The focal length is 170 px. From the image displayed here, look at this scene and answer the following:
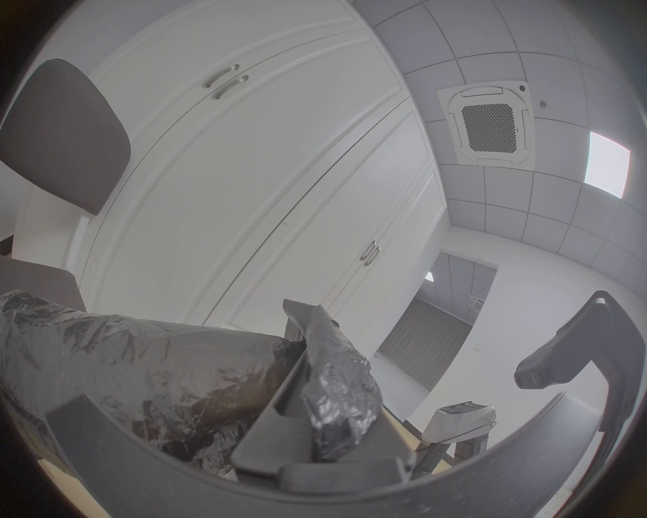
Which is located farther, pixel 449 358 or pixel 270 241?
pixel 449 358

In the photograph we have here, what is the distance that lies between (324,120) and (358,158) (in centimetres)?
18.1

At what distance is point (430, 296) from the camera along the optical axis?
5336 mm

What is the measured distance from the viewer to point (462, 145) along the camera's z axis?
134.8cm

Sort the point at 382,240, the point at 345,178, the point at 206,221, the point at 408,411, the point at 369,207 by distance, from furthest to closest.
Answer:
the point at 408,411 > the point at 382,240 > the point at 369,207 > the point at 345,178 > the point at 206,221

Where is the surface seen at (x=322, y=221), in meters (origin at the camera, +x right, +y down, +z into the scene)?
(0.000, -0.131, 0.584)

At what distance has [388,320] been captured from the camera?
233.3 cm

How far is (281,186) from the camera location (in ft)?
1.561

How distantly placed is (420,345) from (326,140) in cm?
669.4

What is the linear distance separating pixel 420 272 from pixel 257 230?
2.525 meters

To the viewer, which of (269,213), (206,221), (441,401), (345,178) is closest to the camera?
(206,221)

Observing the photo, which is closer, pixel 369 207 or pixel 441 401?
pixel 369 207

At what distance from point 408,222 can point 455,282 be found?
4.040 m

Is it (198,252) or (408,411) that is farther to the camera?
(408,411)

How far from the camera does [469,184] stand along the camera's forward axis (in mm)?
1671

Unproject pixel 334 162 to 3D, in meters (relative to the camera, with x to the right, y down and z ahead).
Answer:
(0.039, -0.327, 0.536)

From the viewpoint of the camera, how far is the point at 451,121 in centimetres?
122.4

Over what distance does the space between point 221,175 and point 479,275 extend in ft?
14.036

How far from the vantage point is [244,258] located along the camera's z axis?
483 millimetres

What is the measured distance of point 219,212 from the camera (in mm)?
409

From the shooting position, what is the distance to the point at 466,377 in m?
1.422

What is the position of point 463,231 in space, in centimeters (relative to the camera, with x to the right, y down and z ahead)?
(223.3, -45.0, 228.3)

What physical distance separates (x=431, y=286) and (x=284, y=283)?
5.520m
